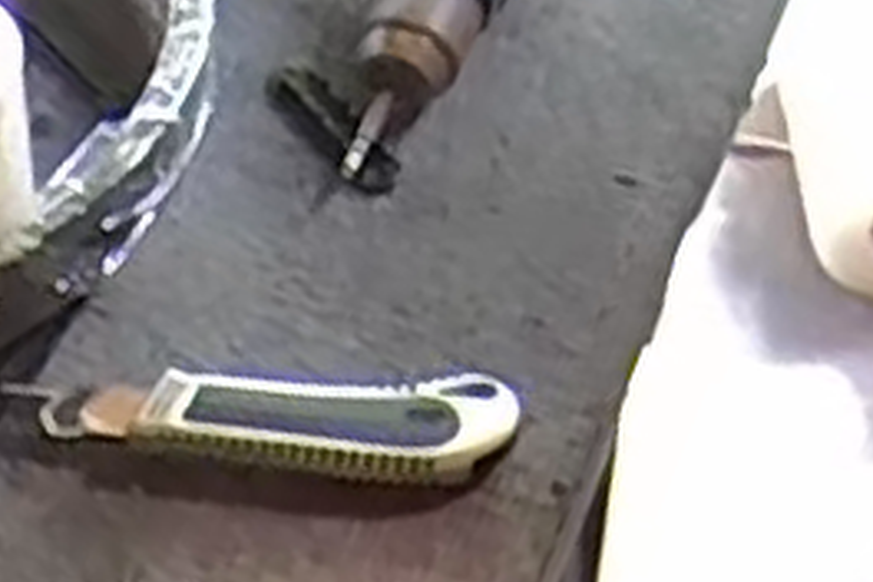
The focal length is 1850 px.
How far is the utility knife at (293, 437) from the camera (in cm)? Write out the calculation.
Edge pixels: (38, 427), (518, 430)
Actual span across the view ≈ 15.7 cm
Apparent span = sqrt((518 - 38)^2 + (430 - 427)^2) = 480 px
Depth = focal length * actual span / apparent span = 1850 * 15.7 / 480 = 60.5 cm
